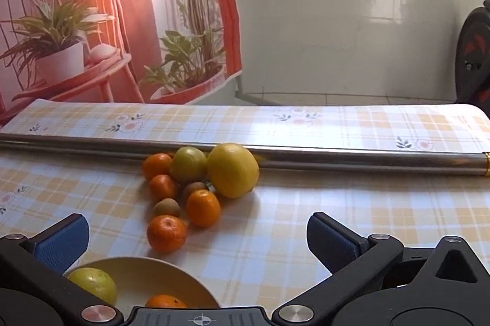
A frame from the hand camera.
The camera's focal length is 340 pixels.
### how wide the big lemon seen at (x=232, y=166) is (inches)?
~2.1in

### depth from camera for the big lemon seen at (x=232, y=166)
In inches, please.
~13.8in

